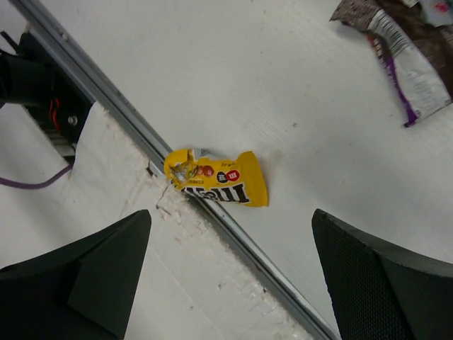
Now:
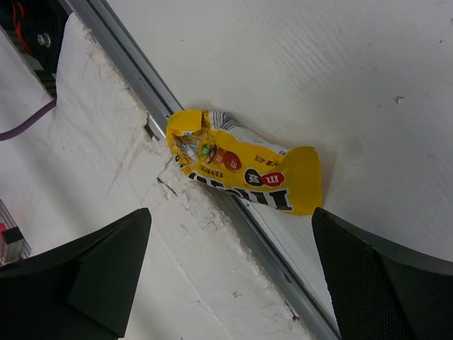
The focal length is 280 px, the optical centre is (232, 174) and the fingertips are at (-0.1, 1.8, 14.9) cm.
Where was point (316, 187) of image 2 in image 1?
[260, 180]
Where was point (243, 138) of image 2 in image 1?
[213, 158]
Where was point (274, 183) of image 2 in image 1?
[234, 178]
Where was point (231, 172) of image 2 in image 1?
[208, 177]
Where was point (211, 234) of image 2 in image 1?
[198, 238]
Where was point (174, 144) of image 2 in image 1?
[170, 172]
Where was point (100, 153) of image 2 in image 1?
[109, 197]
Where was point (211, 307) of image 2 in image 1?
[203, 308]
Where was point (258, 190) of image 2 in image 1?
[225, 185]
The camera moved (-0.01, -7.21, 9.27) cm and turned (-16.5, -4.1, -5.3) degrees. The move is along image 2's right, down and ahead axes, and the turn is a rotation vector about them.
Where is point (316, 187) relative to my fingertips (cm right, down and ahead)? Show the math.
In image 1: (260, 180)
Lens distortion: small
Corrected for the turn = (260, 180) rotated by (16.5, 4.1, 5.3) degrees = (285, 101)
Disparity in y = 101 - 187 = -86 px
Pixels from centre = 101 - 174 = -73 px
Depth = (focal length * move down - pixels from centre * move ahead) / disparity = (280 * (-7.21) - (-73) * 9.27) / (-86) = (-2018.8 - (-676.71)) / (-86) = -1342.09 / (-86) = 15.6 cm
Right of the camera = (x - centre x) * depth / focal length = (316 - 232) * 15.6 / 280 = 4.7 cm
Down from the camera = (y - centre y) * depth / focal length = (187 - 174) * 15.6 / 280 = 0.7 cm
From the fingertips = (right, down, depth) - fingertips = (4.7, 0.7, 15.6) - (-0.1, 1.8, 14.9) = (4.8, -1.1, 0.7) cm
Between the fingers? maybe
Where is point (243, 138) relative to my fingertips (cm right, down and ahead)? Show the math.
In image 1: (213, 158)
Lens distortion: small
Corrected for the turn = (213, 158) rotated by (16.5, 4.1, 5.3) degrees = (238, 73)
Disparity in y = 73 - 138 = -65 px
Pixels from centre = 73 - 174 = -101 px
Depth = (focal length * move down - pixels from centre * move ahead) / disparity = (280 * (-7.21) - (-101) * 9.27) / (-65) = (-2018.8 - (-936.27)) / (-65) = -1082.53 / (-65) = 16.7 cm
Right of the camera = (x - centre x) * depth / focal length = (243 - 232) * 16.7 / 280 = 0.7 cm
Down from the camera = (y - centre y) * depth / focal length = (138 - 174) * 16.7 / 280 = -2.1 cm
From the fingertips = (right, down, depth) - fingertips = (0.7, -2.1, 16.7) - (-0.1, 1.8, 14.9) = (0.8, -3.9, 1.8) cm
Between the fingers? no
